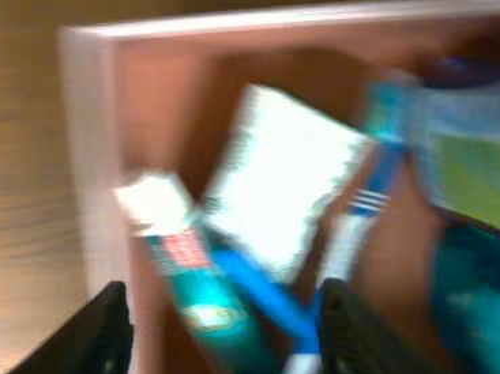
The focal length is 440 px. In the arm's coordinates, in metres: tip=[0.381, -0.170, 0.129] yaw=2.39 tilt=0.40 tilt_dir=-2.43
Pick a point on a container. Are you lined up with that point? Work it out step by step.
Container: at (155, 74)
Going straight down, the gripper lands at: (215, 207)
Gap right in the picture ≈ -0.031 m
Gap up in the picture ≈ 0.063 m
Picture right, in the arm's axes = (cos(yaw), sin(yaw)) = (cos(2.39), sin(2.39)) = (-0.731, 0.683)
Picture up, in the arm's axes = (-sin(yaw), cos(yaw)) = (-0.683, -0.731)
Move = gap right * picture right + gap up * picture up = -0.031 * (-0.731, 0.683) + 0.063 * (-0.683, -0.731) = (-0.020, -0.067) m
New position = tip + move = (0.381, -0.170) + (-0.020, -0.067) = (0.361, -0.237) m
Distance to move = sqrt((-0.020)^2 + (-0.067)^2) = 0.070 m
Lined up (within 0.02 m)? 0.070 >= 0.02, so no
